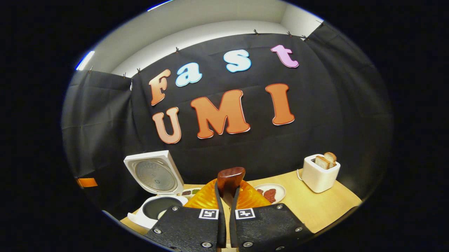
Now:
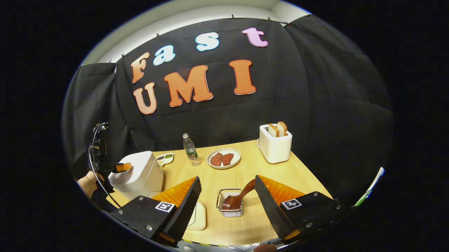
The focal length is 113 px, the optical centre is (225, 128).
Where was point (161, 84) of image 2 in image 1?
[187, 111]
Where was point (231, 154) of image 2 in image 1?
[274, 190]
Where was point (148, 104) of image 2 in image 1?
[170, 132]
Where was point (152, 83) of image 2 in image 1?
[175, 108]
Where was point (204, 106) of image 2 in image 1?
[239, 139]
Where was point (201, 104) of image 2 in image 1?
[236, 137]
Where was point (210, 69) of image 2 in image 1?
[245, 95]
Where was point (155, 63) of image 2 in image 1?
[178, 83]
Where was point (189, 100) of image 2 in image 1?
[221, 132]
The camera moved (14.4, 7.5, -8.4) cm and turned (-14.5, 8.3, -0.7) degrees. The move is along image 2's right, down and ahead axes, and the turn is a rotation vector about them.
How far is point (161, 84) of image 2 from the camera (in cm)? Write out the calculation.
Same point in image 1: (187, 111)
Lens distortion: too large to triangulate
Estimated depth ≈ 74.5 cm
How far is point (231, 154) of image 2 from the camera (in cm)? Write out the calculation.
Same point in image 1: (274, 190)
Lens distortion: too large to triangulate
Estimated depth ≈ 65.1 cm
